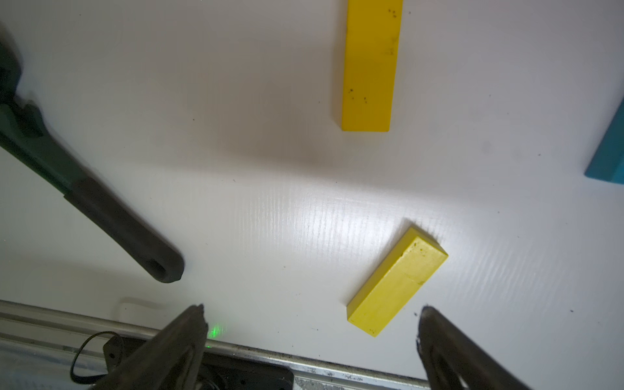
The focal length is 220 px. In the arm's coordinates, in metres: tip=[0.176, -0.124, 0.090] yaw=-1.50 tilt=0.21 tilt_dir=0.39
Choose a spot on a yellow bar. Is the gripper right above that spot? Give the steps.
Yellow bar: pixel (417, 256)
Going straight down, the gripper lands at: (318, 232)
Gap right in the picture ≈ 0.072 m
Gap up in the picture ≈ -0.008 m
Picture right, in the arm's axes = (cos(yaw), sin(yaw)) = (cos(-1.50), sin(-1.50)) = (0.071, -0.997)
Picture up, in the arm's axes = (-sin(yaw), cos(yaw)) = (0.997, 0.071)
Move = gap right × picture right + gap up × picture up = 0.072 × (0.071, -0.997) + (-0.008) × (0.997, 0.071) = (-0.003, -0.072) m
Goal = tip + move = (0.176, -0.124) + (-0.003, -0.072) = (0.173, -0.196) m
Length of the move = √((-0.003)² + (-0.072)²) = 0.072 m
Lined up (within 0.02 m)? 0.072 ≥ 0.02, so no
